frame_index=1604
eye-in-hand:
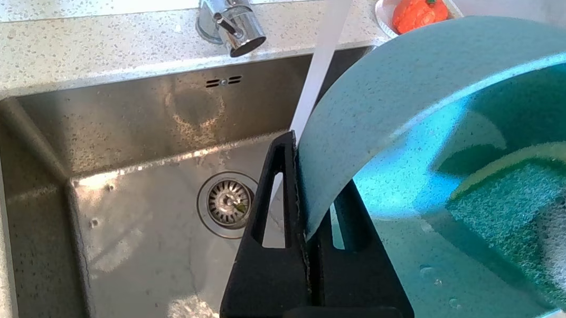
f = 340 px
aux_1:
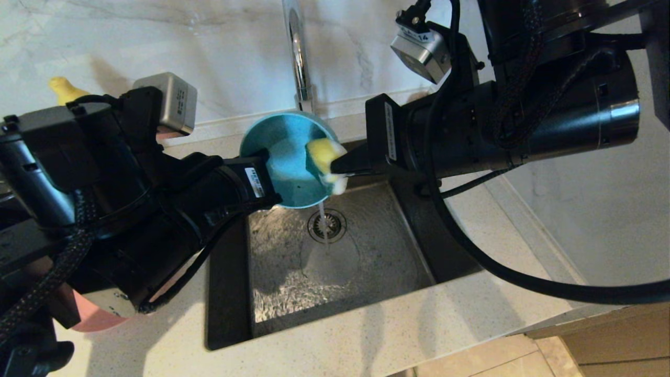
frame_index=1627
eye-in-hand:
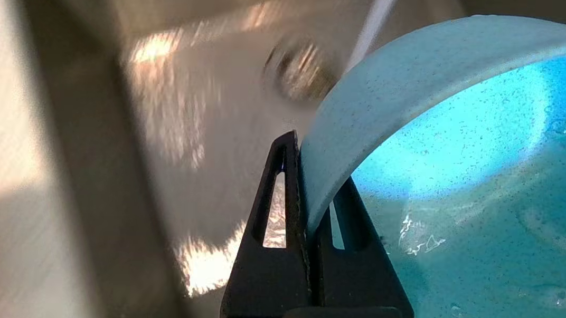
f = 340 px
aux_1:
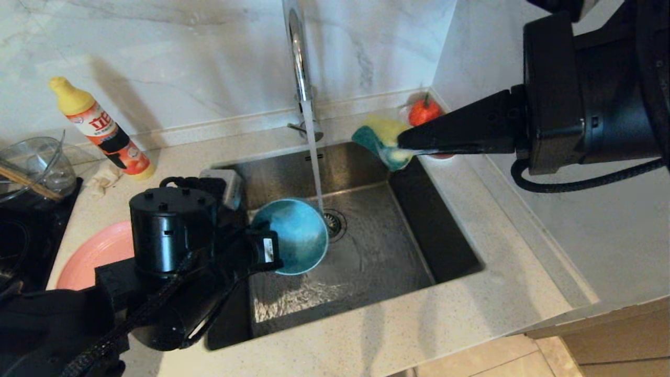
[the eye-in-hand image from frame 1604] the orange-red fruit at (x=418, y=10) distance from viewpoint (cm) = 50.7
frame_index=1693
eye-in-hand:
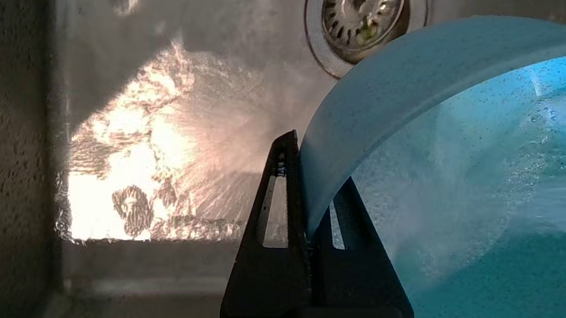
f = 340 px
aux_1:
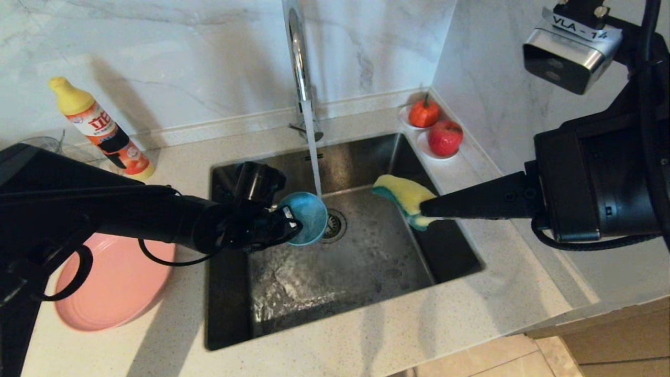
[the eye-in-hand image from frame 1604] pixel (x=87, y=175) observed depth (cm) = 49.0
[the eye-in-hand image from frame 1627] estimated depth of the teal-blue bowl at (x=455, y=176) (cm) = 16.8
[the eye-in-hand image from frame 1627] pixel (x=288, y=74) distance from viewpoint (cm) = 44.6
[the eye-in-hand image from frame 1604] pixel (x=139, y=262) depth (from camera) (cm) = 46.7
